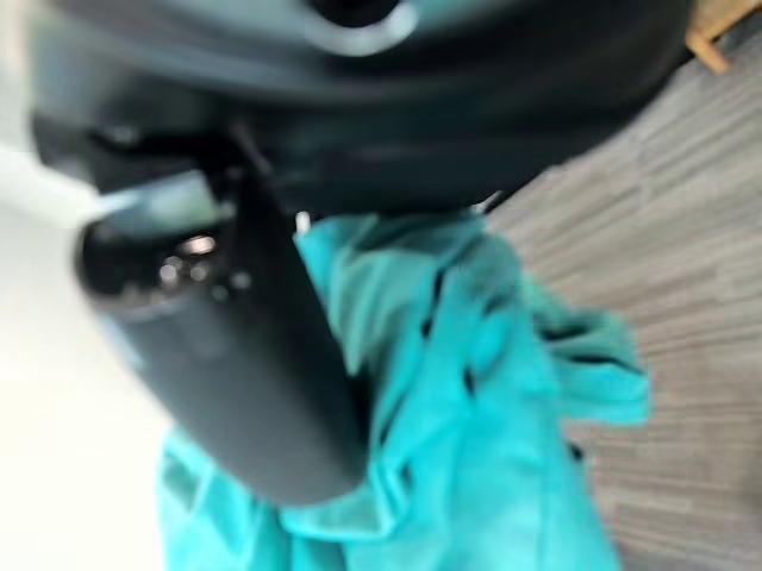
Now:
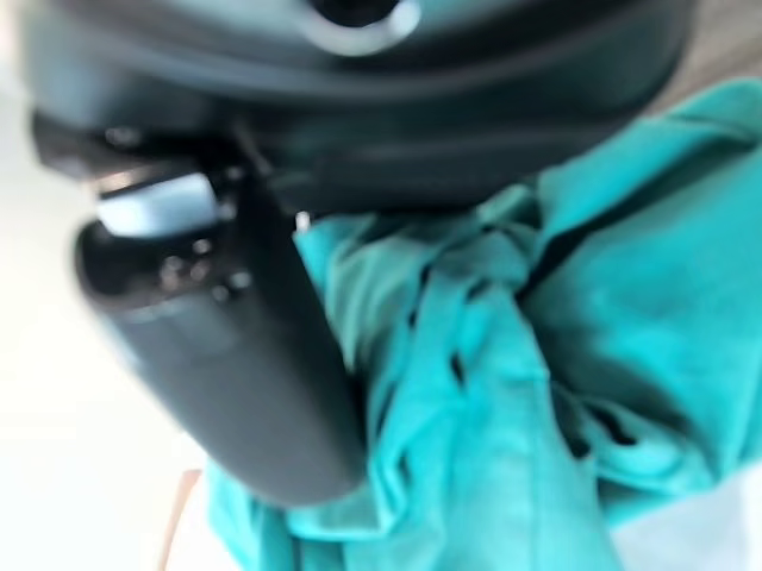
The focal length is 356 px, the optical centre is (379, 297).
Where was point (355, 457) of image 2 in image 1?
moved
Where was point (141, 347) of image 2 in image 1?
on the gripper
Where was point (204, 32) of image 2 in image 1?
on the gripper
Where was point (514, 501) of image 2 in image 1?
moved
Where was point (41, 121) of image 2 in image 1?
on the gripper
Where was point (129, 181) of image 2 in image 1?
moved
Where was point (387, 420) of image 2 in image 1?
moved
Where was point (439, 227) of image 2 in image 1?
moved
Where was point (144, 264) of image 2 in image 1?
on the gripper
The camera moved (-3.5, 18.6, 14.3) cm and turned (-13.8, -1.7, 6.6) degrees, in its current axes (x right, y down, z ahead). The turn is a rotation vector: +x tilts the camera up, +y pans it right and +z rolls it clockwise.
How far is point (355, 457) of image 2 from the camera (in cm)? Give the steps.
In image 1: it moved, so can't triangulate
Estimated depth ~ 8.4 cm
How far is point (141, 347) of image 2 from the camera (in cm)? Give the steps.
In image 1: it moves with the camera, so can't triangulate
Estimated depth ~ 6.0 cm
